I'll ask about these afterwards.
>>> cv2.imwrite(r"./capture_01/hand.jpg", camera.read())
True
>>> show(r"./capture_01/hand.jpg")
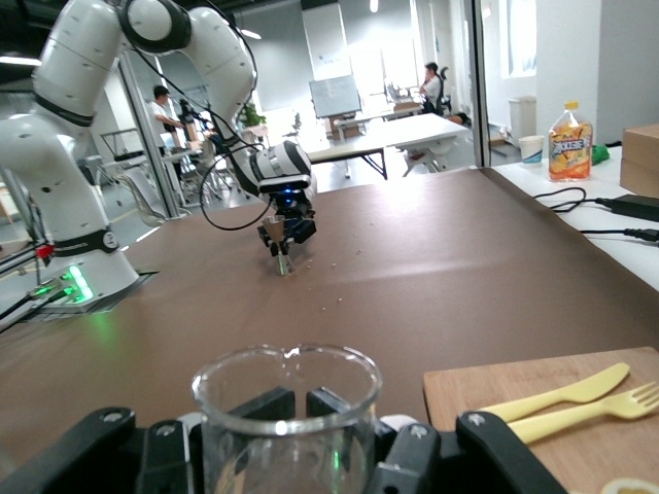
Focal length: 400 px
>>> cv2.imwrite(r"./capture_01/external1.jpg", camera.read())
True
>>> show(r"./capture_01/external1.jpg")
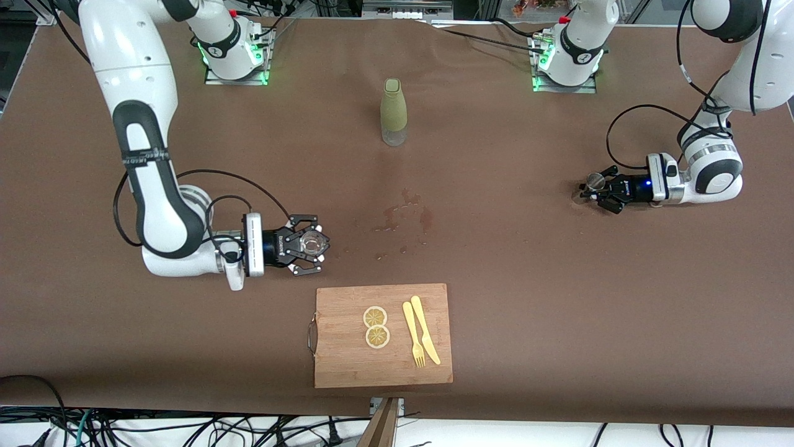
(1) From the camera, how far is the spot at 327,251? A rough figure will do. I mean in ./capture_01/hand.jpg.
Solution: It's 90 cm away.
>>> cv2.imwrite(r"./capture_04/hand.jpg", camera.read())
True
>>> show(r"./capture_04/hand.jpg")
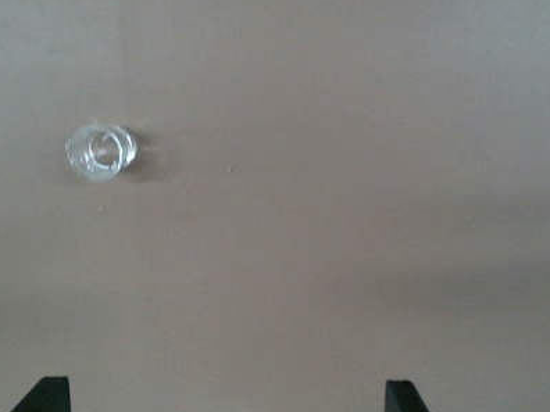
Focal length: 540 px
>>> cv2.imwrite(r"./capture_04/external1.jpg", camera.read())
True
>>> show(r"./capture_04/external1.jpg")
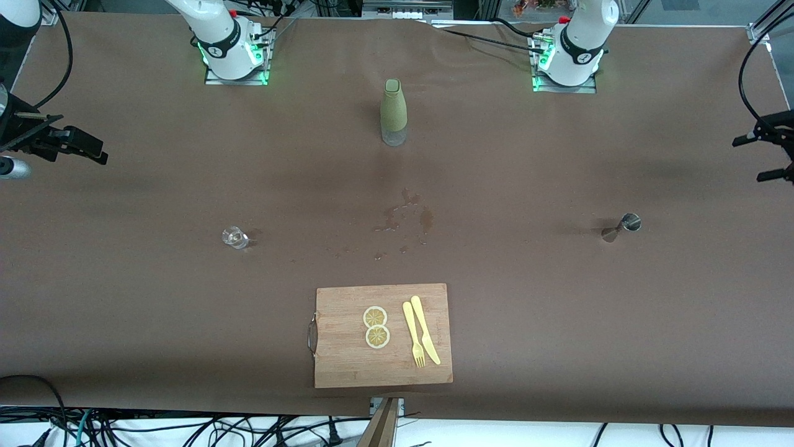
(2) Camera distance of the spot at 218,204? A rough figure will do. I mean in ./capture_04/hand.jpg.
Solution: It's roughly 54 cm from the lens.
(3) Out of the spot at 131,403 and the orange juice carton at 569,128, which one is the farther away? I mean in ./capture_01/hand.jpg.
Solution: The more distant is the orange juice carton at 569,128.
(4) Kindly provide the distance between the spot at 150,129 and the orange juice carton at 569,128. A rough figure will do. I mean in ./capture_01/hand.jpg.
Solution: I'd say 134 cm.
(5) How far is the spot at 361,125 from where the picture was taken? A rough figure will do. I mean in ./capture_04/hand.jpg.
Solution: I'd estimate 52 cm.
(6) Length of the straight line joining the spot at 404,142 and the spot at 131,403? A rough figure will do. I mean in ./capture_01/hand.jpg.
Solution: It comes to 221 cm.
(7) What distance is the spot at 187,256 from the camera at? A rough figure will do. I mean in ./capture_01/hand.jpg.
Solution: The depth is 106 cm.
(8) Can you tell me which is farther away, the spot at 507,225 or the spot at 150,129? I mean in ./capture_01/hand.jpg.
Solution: The spot at 150,129 is the farther one.
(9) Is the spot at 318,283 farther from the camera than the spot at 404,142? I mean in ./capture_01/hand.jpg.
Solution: Nope.
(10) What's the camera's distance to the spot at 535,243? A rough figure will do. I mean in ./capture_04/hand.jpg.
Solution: Estimated at 55 cm.
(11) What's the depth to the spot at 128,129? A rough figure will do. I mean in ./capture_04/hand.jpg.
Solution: The camera is 52 cm from the spot at 128,129.
